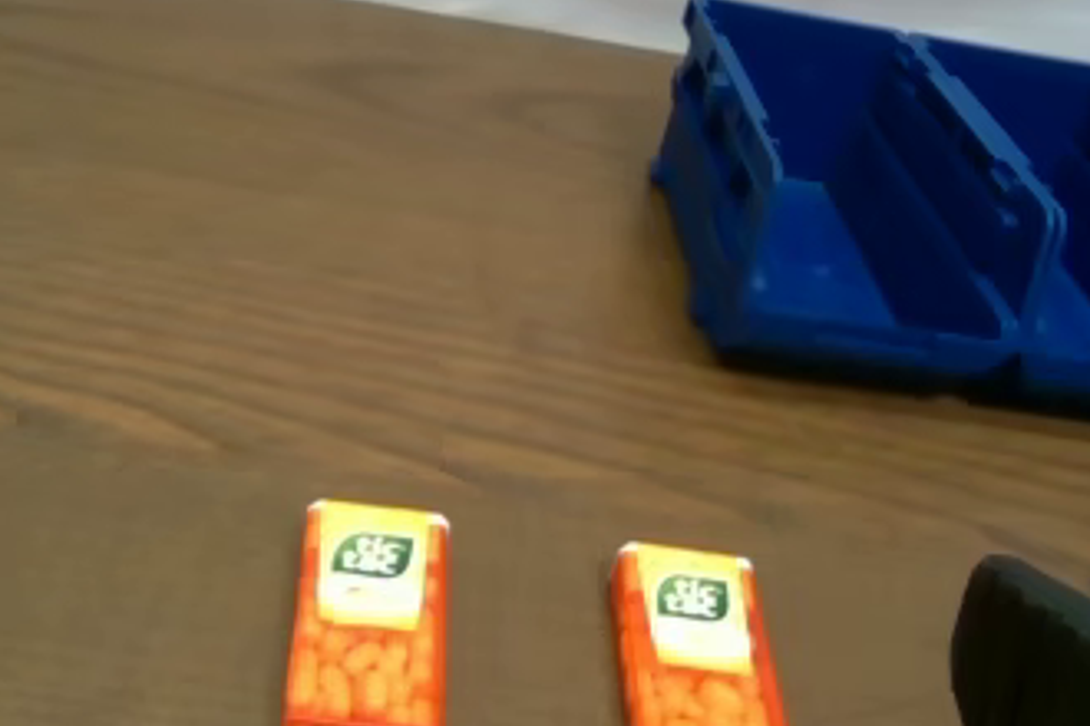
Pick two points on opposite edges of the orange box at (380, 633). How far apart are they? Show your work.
True size ≈ 3.6 cm
Edges: (296, 624), (444, 640)
Size in the image = √((444 - 296)² + (640 - 624)²) = 149 px
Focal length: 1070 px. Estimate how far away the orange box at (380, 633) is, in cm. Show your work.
Distance = focal length × true size / size in the image = 1070 × 3.6 / 149 = 25.9 cm
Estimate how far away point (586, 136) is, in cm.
51.2
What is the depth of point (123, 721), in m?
0.244
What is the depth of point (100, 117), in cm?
45.6
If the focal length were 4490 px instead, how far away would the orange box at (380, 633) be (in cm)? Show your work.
Distance = focal length × true size / size in the image = 4490 × 3.6 / 149 = 108.5 cm
